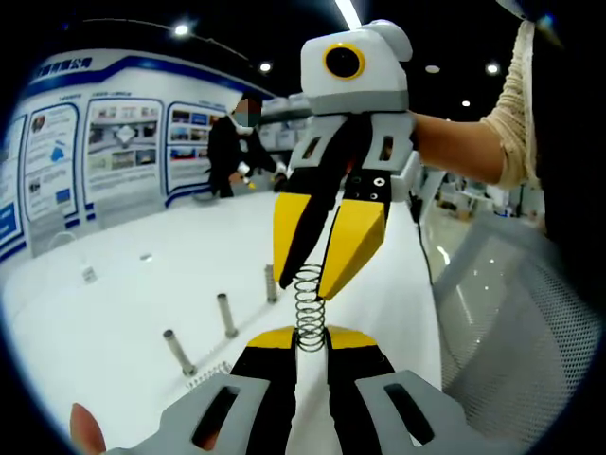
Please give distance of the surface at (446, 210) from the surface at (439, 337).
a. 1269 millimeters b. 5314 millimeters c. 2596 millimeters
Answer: b.
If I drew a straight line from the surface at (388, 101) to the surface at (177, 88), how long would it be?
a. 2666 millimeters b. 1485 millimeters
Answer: a.
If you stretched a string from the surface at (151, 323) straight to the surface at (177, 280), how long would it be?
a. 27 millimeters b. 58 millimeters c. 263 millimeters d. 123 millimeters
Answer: d.
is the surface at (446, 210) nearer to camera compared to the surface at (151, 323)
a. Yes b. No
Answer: b.
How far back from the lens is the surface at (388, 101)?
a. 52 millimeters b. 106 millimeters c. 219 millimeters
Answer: b.
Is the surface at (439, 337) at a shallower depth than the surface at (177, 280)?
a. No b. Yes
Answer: b.
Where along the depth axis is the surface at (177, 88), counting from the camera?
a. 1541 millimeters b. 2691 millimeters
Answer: a.
